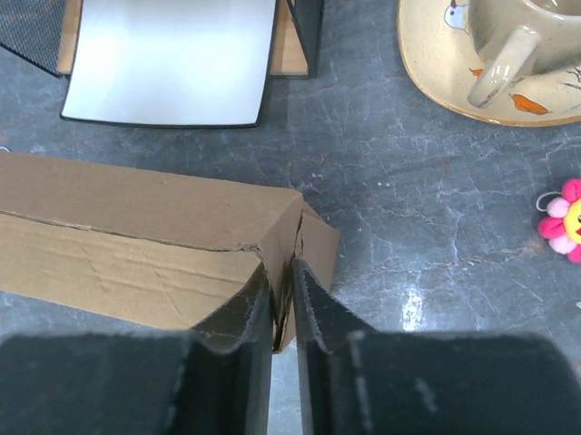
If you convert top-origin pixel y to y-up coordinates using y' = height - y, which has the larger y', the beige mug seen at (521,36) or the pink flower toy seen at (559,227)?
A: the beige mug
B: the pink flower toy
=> A
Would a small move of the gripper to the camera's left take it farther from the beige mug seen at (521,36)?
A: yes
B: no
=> A
